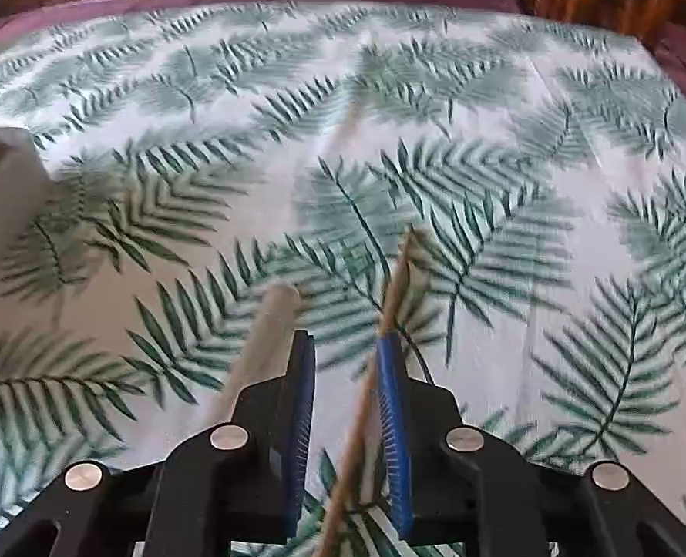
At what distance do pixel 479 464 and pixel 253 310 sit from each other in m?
0.176

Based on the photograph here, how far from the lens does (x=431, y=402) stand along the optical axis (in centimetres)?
9.6

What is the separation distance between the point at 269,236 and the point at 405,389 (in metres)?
0.185

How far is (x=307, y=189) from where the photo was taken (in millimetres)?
297

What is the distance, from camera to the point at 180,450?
0.076 m

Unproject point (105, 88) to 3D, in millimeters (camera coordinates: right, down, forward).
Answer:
(-248, -191, 419)

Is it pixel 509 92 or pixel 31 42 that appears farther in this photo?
pixel 31 42

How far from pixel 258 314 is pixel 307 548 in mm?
116

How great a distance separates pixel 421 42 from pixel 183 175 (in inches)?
11.75

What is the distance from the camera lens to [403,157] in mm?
315

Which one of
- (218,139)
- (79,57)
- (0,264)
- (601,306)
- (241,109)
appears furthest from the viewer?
(79,57)

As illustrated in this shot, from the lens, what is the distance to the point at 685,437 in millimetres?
173

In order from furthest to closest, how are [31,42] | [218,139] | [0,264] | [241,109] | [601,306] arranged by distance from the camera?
[31,42] → [241,109] → [218,139] → [0,264] → [601,306]

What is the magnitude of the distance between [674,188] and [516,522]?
334 millimetres

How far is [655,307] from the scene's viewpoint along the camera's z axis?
223 mm

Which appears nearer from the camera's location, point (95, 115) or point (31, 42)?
point (95, 115)

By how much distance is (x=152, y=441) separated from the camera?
189 millimetres

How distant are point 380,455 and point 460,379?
5.1 cm

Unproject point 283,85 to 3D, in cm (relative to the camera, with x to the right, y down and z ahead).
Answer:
(-5.3, -16.9, 39.2)

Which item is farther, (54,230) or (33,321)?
(54,230)

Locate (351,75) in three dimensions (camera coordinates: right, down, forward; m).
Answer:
(0.008, -0.184, 0.403)

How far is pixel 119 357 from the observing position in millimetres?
218

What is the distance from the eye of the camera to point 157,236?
10.75 inches
